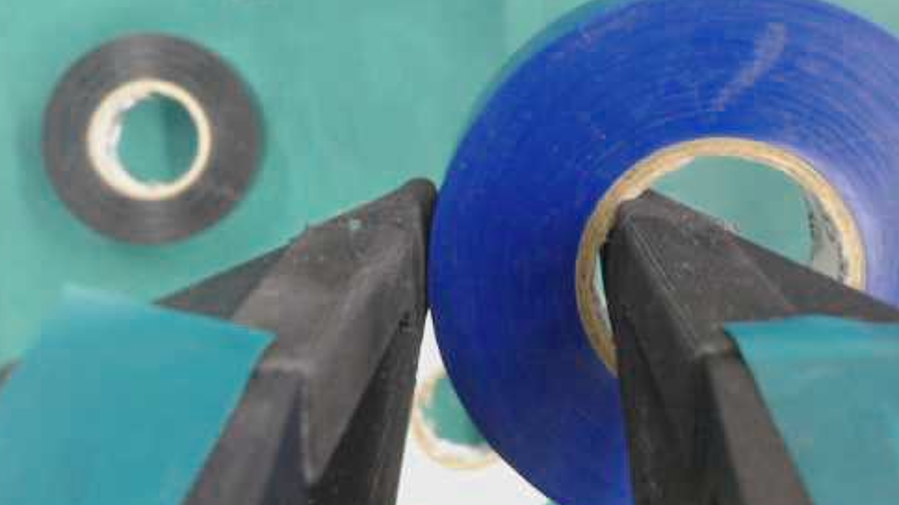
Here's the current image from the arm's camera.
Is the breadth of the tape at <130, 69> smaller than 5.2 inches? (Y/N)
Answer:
Y
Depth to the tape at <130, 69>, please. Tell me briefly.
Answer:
Around 15.1 inches.
